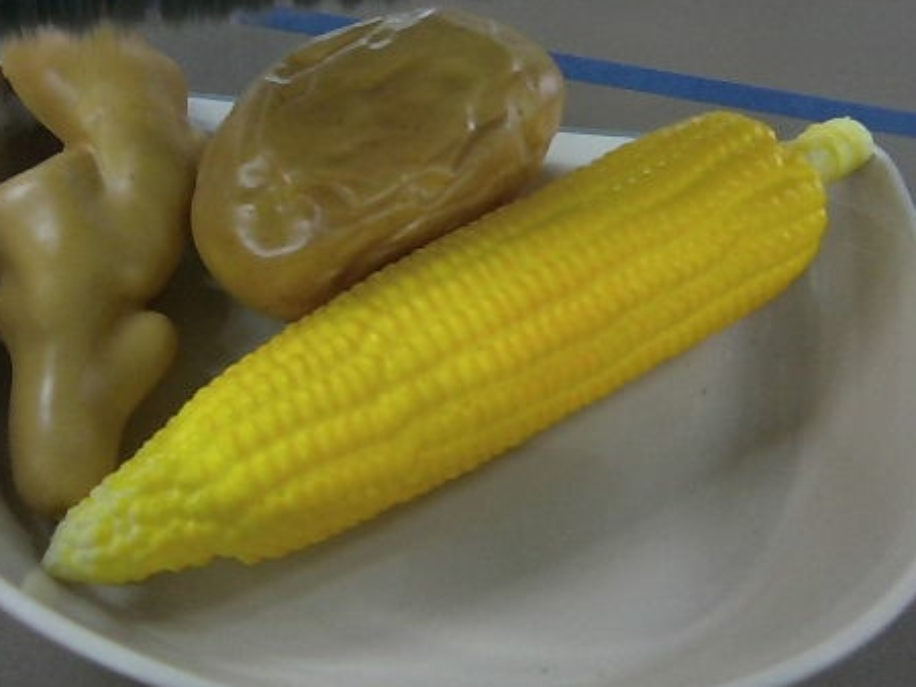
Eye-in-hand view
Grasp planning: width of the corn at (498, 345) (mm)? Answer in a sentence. A grasp on the corn at (498, 345) requires a jaw opening of about 43 millimeters.
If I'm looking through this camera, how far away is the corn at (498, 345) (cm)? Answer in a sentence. Along the camera's viewing axis, the corn at (498, 345) is 18.6 centimeters out.
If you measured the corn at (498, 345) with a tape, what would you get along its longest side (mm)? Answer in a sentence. A ruler laid along the corn at (498, 345) would read about 207 millimeters.
